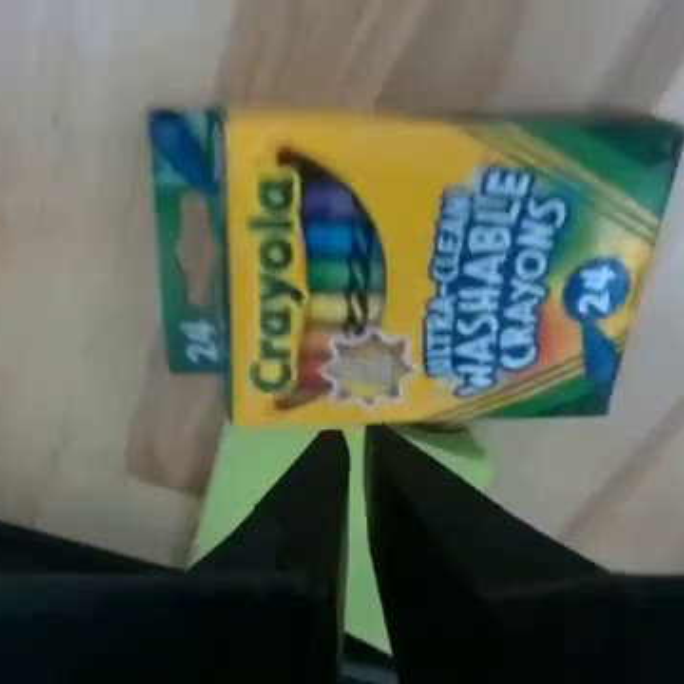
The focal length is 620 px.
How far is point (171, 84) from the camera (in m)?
0.150
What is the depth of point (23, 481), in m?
0.201
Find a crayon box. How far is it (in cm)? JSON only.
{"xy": [415, 266], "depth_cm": 13.9}
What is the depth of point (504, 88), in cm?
15.5
